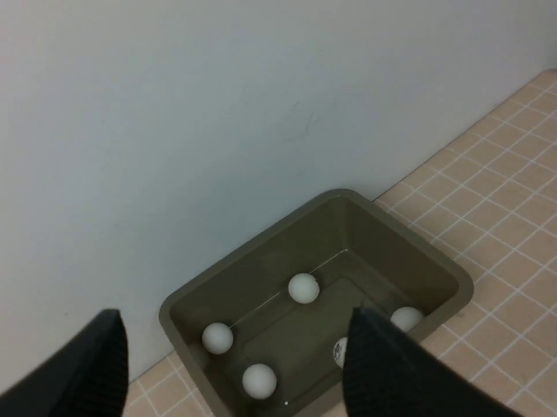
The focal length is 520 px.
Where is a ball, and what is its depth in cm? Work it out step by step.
Position in the image: (259, 377)
Opposite edges: (247, 369), (271, 393)
Size in pixels = √((271 - 247)² + (393 - 369)²) = 34 px
True size ≈ 3.8 cm
Depth = focal length · true size / size in pixels = 520 · 3.8 / 34 = 58.1 cm
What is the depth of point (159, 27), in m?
0.464
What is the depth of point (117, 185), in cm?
52.4
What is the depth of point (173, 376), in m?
0.675
